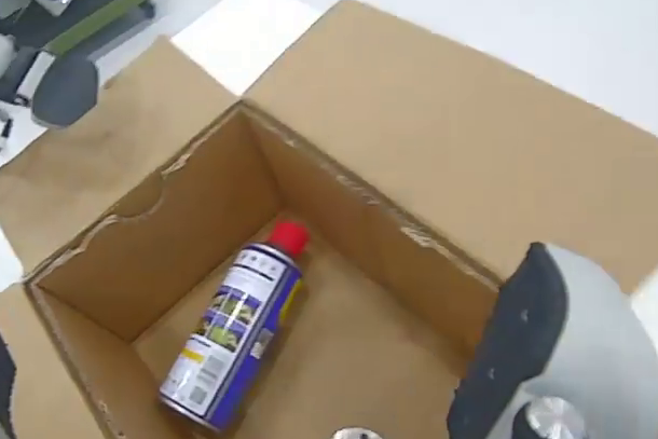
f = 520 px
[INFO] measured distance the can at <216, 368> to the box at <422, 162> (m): 0.226
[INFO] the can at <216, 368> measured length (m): 0.201
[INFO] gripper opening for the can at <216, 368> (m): 0.062
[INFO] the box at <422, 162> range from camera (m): 0.331
